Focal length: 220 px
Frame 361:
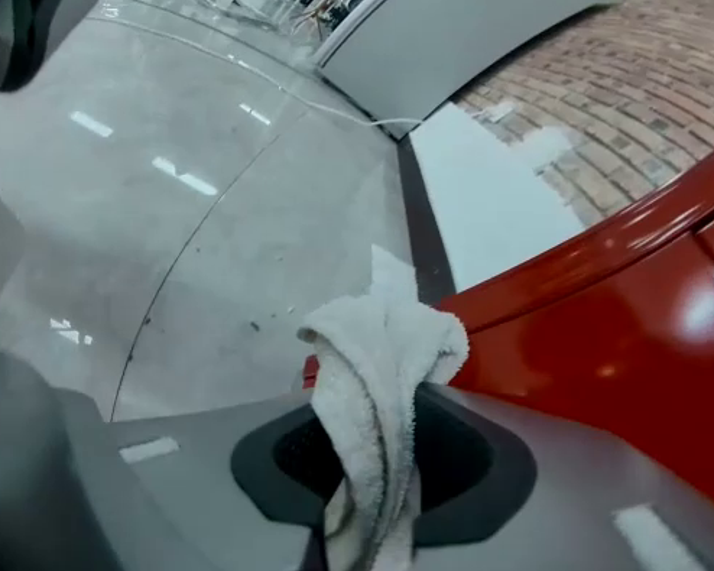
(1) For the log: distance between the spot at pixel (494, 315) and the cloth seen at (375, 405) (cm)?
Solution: 6.8 cm.
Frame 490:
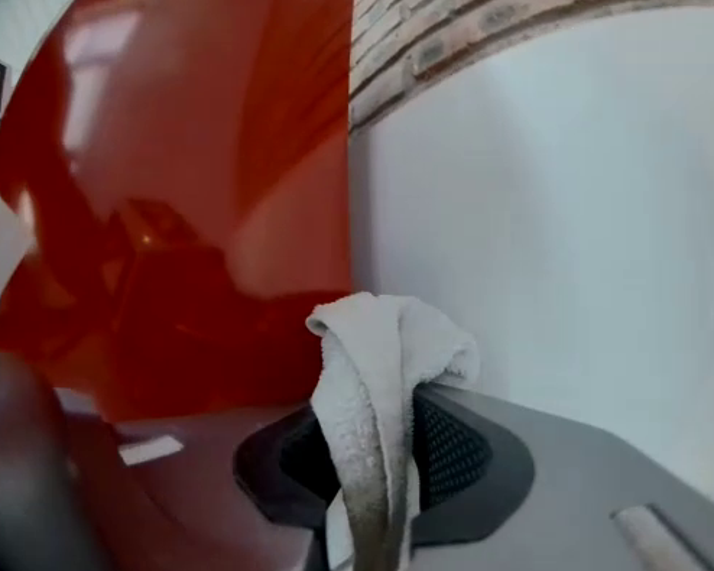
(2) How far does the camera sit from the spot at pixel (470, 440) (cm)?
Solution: 5.6 cm.
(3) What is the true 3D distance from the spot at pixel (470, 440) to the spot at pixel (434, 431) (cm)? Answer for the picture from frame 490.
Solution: 2.3 cm.
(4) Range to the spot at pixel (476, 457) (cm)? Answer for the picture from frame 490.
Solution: 5.0 cm.
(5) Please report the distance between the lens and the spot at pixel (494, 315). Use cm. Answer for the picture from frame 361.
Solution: 9.1 cm.
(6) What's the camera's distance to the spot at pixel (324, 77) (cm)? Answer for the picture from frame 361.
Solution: 72.4 cm.
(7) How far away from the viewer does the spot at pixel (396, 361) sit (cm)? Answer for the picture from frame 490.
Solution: 9.4 cm.
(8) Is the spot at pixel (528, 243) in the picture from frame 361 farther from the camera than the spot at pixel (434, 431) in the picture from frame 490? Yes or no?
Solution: Yes.
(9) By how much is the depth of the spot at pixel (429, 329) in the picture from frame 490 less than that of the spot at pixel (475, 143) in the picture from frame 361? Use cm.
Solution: 45.4 cm.
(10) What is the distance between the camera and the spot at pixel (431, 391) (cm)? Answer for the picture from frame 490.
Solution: 9.0 cm.
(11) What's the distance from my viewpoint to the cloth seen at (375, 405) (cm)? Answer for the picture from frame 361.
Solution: 7.5 cm.
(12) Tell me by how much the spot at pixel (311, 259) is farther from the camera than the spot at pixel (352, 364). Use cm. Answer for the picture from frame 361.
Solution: 23.8 cm.
